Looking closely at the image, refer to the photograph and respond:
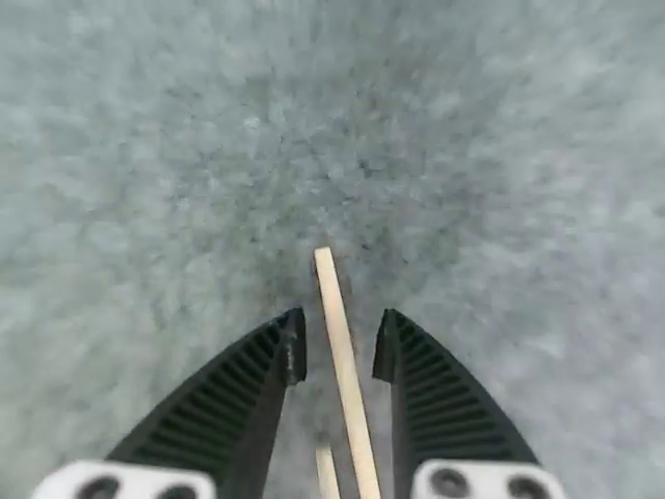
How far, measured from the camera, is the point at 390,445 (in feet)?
0.464

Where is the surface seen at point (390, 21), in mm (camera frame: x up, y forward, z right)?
(64, 136, 18)

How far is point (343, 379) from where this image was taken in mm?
137

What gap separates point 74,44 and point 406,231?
0.106 metres

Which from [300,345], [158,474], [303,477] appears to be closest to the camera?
[158,474]

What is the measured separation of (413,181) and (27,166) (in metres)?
0.108

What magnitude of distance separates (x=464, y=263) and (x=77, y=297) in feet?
0.367

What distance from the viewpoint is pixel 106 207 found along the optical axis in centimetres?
13.3

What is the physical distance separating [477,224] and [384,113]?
4.3 cm

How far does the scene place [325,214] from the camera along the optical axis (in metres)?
0.137

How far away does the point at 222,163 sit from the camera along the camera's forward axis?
0.441ft

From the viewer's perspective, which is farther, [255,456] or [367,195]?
[367,195]

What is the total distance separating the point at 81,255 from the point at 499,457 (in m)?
0.116

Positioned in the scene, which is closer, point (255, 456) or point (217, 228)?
point (255, 456)

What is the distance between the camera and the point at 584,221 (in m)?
0.144

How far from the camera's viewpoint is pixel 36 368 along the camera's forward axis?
0.133 meters

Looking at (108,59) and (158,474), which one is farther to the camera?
(108,59)

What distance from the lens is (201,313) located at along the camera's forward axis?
0.446 ft

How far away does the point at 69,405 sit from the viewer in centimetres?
13.4

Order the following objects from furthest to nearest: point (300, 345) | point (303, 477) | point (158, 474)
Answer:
point (303, 477), point (300, 345), point (158, 474)

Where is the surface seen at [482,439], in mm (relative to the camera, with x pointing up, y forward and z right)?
(-35, 84, 28)

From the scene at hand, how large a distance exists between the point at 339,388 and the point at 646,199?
0.362 feet

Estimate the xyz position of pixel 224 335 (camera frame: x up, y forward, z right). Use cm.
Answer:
(-2.7, 13.7, -3.0)
